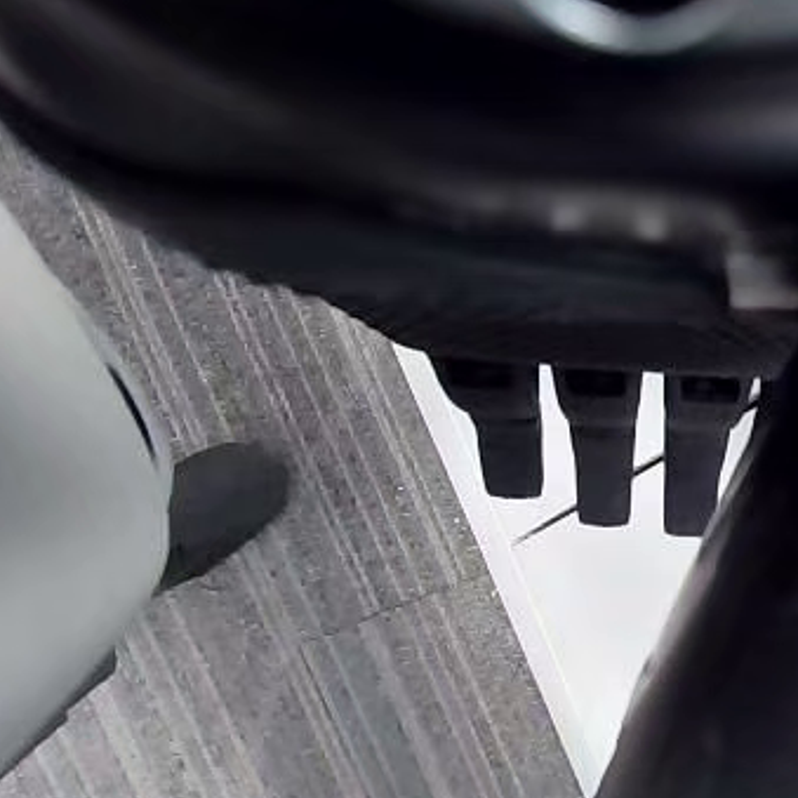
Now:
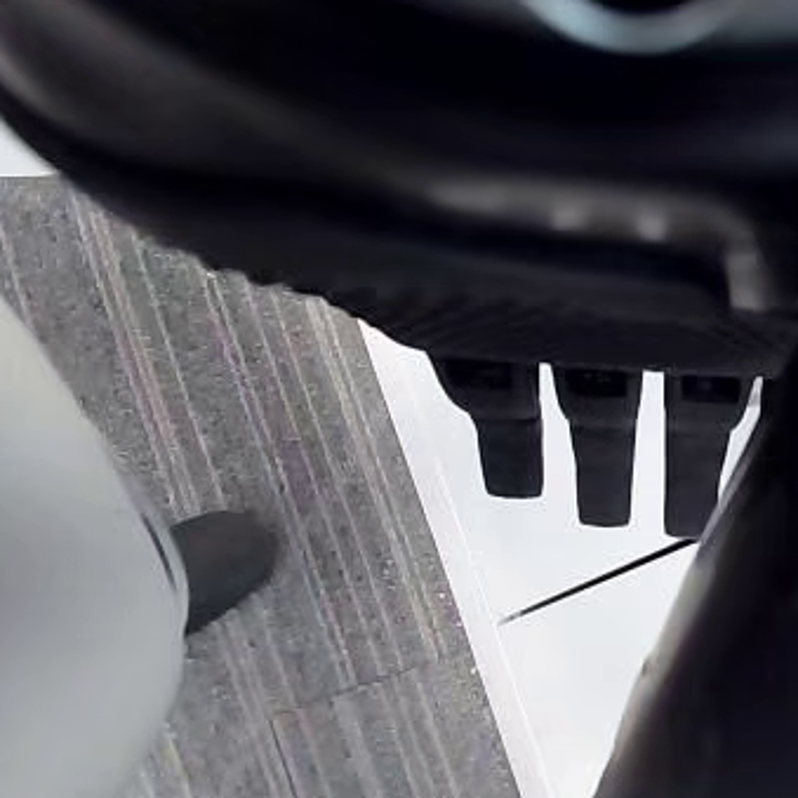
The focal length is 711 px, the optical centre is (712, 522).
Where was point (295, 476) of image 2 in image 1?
[298, 404]
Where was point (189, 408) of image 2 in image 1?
[185, 338]
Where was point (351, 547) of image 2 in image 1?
[361, 474]
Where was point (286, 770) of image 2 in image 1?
[319, 695]
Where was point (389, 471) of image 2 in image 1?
[392, 396]
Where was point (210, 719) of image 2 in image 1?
[241, 648]
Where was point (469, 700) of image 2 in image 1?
[492, 622]
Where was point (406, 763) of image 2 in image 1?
[435, 684]
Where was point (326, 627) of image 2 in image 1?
[344, 555]
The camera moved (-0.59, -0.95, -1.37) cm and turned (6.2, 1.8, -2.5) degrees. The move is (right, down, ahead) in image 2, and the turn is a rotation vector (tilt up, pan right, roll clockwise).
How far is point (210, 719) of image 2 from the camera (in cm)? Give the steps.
In image 1: (241, 648)
Lens distortion: small
Without the rotation = (241, 648) rotated by (-6.2, -1.8, 2.5) degrees = (189, 711)
Parallax in x = 189 - 210 = -21 px
Pixels from centre = 189 - 712 = -523 px
Depth = (focal length × move right - pixels from centre × move ahead) / parallax = (711 × (-0.59) - (-523) × (-1.37)) / (-21) = (-419.49 - 716.51) / (-21) = -1136 / (-21) = 54.1 cm
